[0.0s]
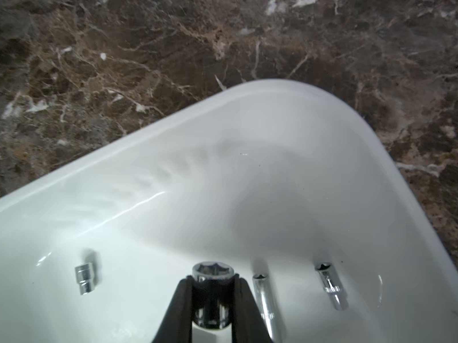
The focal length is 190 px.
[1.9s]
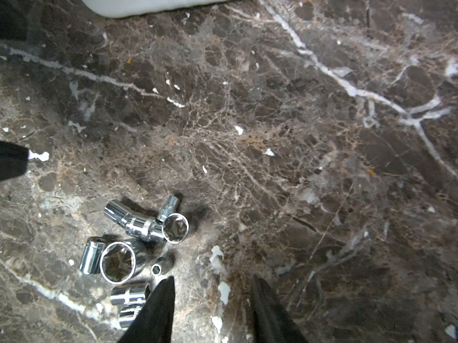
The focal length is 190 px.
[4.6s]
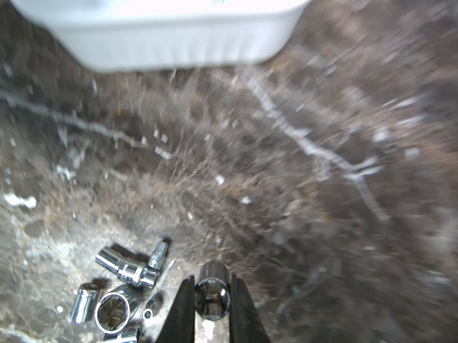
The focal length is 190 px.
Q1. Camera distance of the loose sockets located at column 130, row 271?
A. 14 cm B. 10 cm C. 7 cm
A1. A

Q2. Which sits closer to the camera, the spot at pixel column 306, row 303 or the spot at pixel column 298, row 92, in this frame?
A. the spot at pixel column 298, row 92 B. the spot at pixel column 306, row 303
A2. B

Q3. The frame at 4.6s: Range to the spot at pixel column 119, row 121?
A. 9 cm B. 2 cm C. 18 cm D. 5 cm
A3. C

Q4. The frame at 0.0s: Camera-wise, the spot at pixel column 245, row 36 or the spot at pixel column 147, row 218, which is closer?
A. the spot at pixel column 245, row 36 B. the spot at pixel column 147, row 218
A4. B

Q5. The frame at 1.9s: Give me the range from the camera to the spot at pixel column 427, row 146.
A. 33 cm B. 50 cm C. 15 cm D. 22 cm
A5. C

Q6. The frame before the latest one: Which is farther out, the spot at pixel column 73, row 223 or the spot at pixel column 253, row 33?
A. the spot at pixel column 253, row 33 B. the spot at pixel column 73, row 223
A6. A

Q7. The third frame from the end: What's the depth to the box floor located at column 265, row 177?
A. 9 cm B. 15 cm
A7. B

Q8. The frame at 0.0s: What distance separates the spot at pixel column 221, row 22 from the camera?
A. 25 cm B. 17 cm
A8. B

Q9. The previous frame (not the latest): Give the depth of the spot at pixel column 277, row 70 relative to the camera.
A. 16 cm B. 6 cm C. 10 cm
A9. A

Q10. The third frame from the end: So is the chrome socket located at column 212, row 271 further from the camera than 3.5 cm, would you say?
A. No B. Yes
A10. B

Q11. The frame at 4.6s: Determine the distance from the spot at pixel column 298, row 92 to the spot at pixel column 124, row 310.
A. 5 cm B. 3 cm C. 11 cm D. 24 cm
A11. D

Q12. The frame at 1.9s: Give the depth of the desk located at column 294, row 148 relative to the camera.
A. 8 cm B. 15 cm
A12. B

